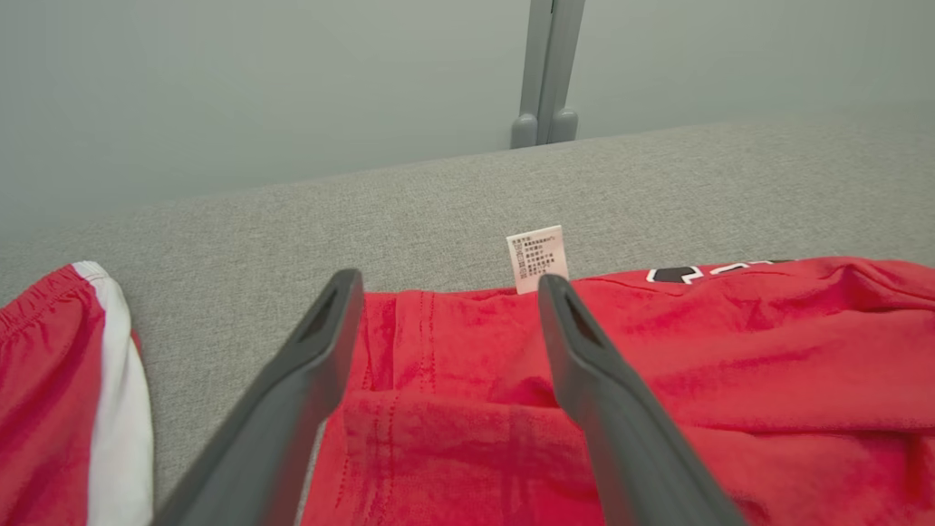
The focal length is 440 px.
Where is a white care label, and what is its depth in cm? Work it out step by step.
Location: (534, 247)
Edge pixels: (512, 265), (564, 254)
Size in pixels = √((564 - 512)² + (265 - 254)²) = 53 px
Actual size ≈ 2.6 cm
Distance = focal length × actual size / size in pixels = 440 × 2.6 / 53 = 21.6 cm
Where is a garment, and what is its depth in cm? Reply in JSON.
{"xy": [824, 365], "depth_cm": 16.1}
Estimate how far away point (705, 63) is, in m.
0.64
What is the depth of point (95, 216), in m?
0.31
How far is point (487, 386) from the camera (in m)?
0.18
